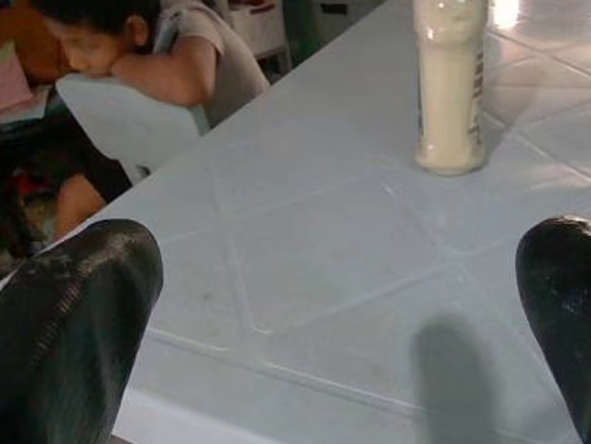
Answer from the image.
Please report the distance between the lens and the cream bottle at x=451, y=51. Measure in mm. Approximately 321 millimeters.
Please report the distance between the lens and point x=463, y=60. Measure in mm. Approximately 324 millimeters.
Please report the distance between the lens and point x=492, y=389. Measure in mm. Approximately 225 millimeters.
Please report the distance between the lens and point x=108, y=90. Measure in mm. Approximately 945 millimeters.
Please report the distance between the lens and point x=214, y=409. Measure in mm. Approximately 235 millimeters.
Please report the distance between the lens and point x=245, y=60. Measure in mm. Approximately 1013 millimeters.
